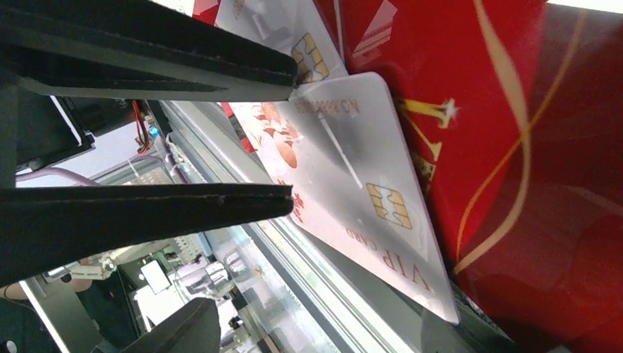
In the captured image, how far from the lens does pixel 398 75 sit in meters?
0.053

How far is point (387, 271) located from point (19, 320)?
3.559m

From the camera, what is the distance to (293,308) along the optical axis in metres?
0.222

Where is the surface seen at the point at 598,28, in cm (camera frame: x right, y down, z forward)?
(2.4, -1.3, 3.0)

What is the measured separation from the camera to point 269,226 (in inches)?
7.35

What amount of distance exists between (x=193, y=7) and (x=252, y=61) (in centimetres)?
7.3

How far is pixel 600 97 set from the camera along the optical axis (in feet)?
0.106

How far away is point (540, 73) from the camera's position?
36mm

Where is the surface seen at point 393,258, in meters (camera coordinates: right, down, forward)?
(0.019, 0.019, 0.082)

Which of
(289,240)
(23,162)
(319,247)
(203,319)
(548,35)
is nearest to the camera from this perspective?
(548,35)

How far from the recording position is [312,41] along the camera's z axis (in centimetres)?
6.7

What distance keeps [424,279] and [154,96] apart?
0.245 ft

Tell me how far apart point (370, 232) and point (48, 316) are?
992 millimetres

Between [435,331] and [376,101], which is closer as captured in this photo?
[376,101]

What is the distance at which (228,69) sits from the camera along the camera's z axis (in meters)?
0.065

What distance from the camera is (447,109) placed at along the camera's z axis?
0.049m

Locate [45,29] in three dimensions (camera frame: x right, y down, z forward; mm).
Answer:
(-38, -21, 52)

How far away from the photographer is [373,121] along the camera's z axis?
63mm

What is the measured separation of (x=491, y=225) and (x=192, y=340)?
0.063m

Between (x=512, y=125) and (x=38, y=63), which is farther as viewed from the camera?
(x=38, y=63)

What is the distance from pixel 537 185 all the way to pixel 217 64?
5.3 centimetres

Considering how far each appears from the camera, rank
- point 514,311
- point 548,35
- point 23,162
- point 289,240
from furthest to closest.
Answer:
1. point 23,162
2. point 289,240
3. point 514,311
4. point 548,35

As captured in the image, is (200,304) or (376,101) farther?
(200,304)
